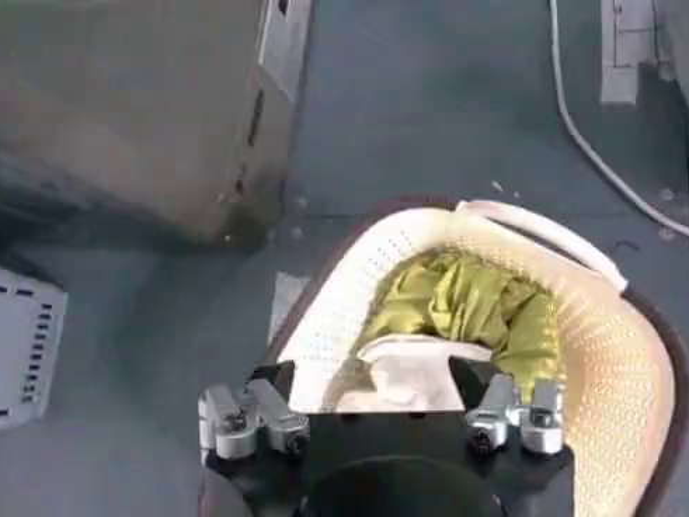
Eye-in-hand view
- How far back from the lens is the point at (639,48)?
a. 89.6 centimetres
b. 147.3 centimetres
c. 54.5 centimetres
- c
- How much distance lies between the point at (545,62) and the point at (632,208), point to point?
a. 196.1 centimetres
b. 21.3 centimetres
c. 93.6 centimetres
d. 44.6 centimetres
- b
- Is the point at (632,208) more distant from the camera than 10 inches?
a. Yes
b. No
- a
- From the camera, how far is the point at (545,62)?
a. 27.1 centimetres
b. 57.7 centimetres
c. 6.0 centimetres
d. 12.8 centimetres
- b
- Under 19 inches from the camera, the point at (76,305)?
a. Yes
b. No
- b
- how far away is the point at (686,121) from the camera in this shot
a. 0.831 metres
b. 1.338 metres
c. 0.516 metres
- c
